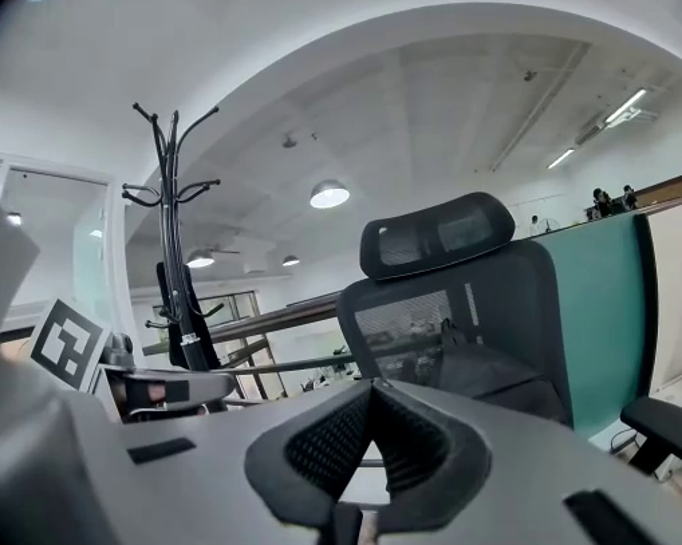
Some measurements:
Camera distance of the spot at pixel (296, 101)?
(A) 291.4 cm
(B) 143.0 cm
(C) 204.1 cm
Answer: C
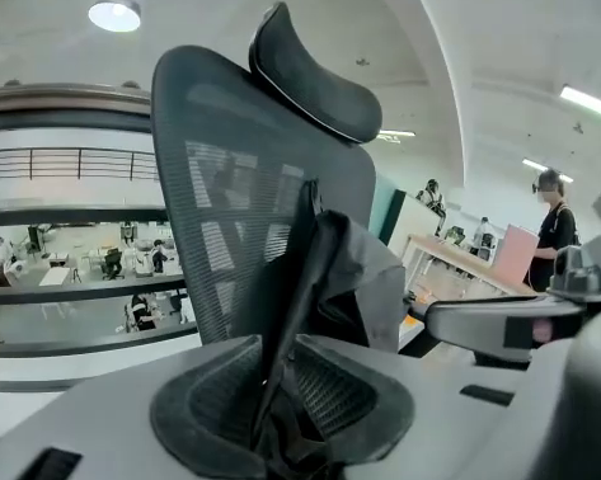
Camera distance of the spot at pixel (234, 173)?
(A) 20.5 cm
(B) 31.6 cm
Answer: A
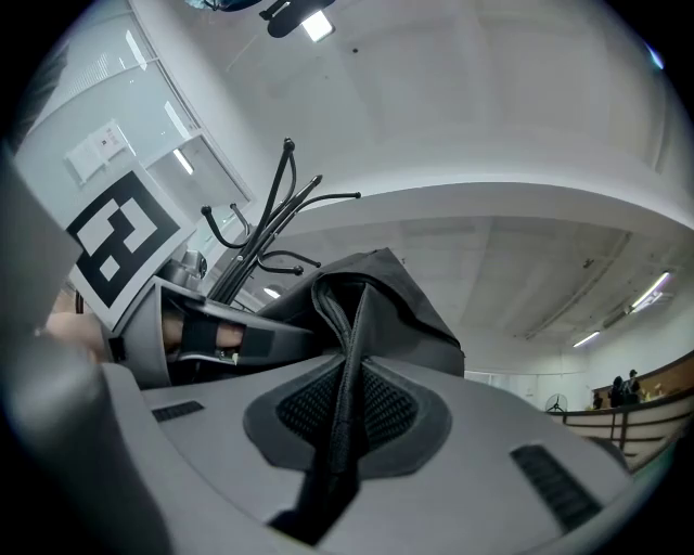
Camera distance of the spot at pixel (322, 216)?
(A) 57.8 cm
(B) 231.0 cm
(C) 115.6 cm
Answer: C
